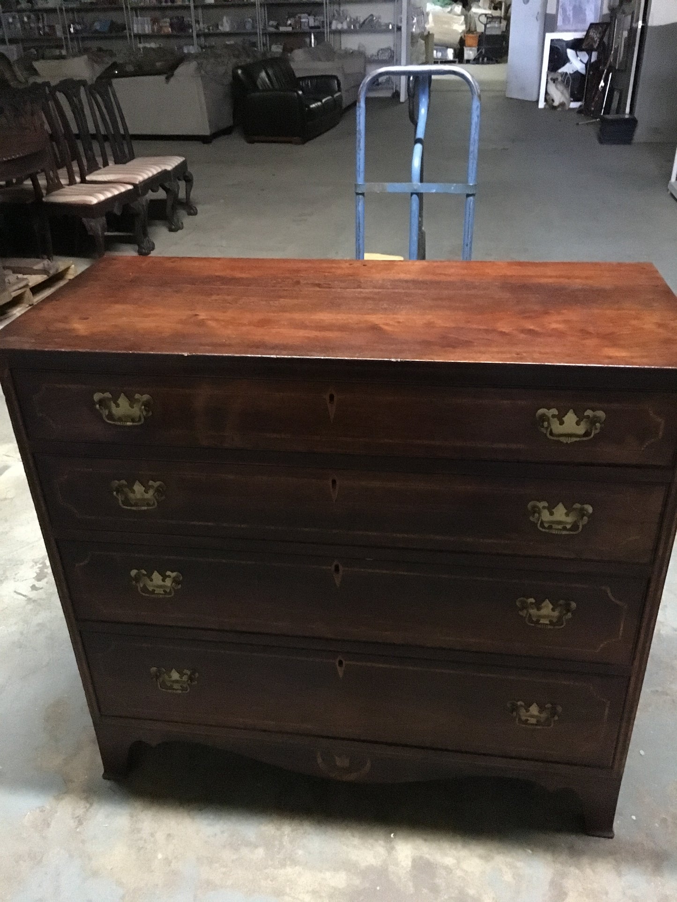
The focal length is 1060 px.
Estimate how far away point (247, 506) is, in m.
1.805
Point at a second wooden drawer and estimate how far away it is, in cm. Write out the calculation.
Location: (357, 505)
Opposite edges: (46, 492), (655, 523)
Apparent span = √((655 - 46)² + (523 - 492)²) = 610 px
Actual span ≈ 101.8 cm
Depth = focal length × actual span / apparent span = 1060 × 101.8 / 610 = 176.9 cm
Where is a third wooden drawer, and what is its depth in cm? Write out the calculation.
Location: (357, 600)
Opposite edges: (69, 577), (637, 622)
Apparent span = √((637 - 69)² + (622 - 577)²) = 570 px
Actual span ≈ 99.5 cm
Depth = focal length × actual span / apparent span = 1060 × 99.5 / 570 = 185.0 cm
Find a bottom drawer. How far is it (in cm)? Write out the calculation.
Location: (358, 699)
Opposite edges: (92, 672), (615, 722)
Apparent span = √((615 - 92)² + (722 - 672)²) = 525 px
Actual span ≈ 96.1 cm
Depth = focal length × actual span / apparent span = 1060 × 96.1 / 525 = 194.0 cm
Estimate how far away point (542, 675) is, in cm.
186.9
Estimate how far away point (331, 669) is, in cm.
192.8
